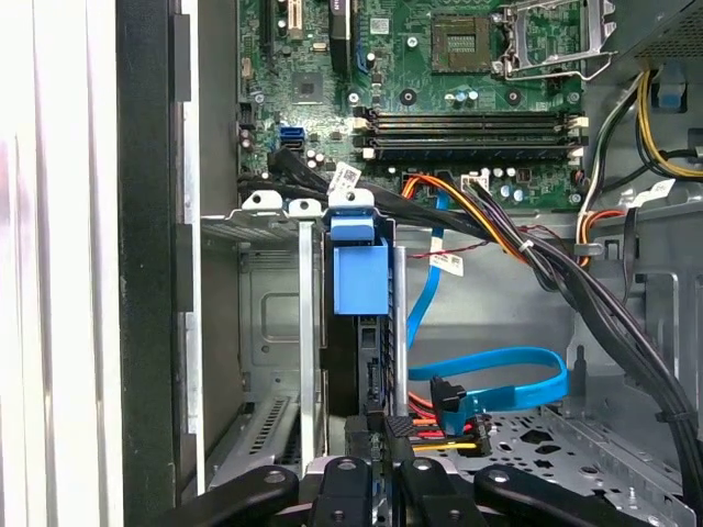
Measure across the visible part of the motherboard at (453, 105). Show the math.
Actual size ≈ 24.0 cm
Endpoints: (240, 105), (580, 105)
Size in the image = 580 - 240 = 340 px
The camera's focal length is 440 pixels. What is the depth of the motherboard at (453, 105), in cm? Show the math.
Depth = focal length * actual size / size in the image = 440 * 24.0 / 340 = 31.1 cm
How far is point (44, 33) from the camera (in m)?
0.326
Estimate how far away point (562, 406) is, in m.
0.319
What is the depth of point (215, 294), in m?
0.254
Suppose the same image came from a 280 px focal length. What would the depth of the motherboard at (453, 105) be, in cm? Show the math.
Depth = focal length * actual size / size in the image = 280 * 24.0 / 340 = 19.8 cm
